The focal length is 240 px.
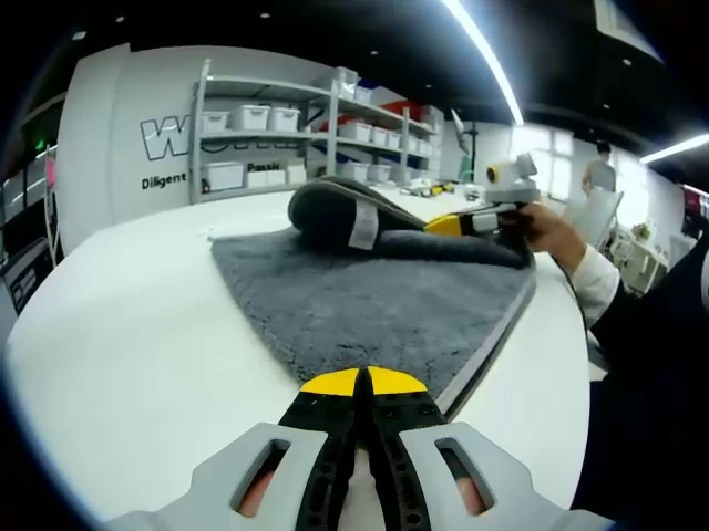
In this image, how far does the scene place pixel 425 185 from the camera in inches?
49.55

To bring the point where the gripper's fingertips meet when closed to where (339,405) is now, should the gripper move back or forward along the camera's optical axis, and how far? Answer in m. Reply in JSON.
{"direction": "back", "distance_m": 0.047}

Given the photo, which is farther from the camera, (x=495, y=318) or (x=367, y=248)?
(x=367, y=248)

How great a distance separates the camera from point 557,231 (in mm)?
256

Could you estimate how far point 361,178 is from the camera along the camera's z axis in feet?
10.12

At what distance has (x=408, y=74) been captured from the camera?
10.374 feet

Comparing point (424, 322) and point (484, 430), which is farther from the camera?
point (424, 322)

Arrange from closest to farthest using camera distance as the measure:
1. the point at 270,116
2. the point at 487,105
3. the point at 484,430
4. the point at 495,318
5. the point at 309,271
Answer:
the point at 484,430 < the point at 495,318 < the point at 309,271 < the point at 270,116 < the point at 487,105

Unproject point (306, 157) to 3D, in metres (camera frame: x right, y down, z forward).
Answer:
(-0.676, -1.372, 2.737)

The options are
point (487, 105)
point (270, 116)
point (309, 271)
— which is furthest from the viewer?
point (487, 105)

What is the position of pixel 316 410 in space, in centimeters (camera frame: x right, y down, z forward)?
(-1.6, 5.3, 7.3)

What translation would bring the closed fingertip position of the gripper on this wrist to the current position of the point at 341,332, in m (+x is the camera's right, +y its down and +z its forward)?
(-0.009, -0.007, 0.025)

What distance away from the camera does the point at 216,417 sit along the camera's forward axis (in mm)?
89

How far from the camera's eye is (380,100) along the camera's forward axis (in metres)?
3.46

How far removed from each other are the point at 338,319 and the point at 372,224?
15.1 centimetres

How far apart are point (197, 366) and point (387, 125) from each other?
429.3 cm

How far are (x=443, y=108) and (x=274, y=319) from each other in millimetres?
5956

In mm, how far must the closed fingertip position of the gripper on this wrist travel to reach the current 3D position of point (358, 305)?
57

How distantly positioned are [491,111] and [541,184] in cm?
208.3

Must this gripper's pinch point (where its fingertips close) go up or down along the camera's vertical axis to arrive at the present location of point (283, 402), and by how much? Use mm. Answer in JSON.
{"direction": "down", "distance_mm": 24}

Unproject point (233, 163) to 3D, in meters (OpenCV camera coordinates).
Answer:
(-1.229, -0.996, 1.908)

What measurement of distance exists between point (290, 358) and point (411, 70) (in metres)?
4.58

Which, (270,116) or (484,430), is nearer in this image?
(484,430)

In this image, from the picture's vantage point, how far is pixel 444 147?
492.8 centimetres

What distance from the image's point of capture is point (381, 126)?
360.8cm

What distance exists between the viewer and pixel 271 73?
200.7 cm

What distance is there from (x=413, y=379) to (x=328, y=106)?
3200 millimetres
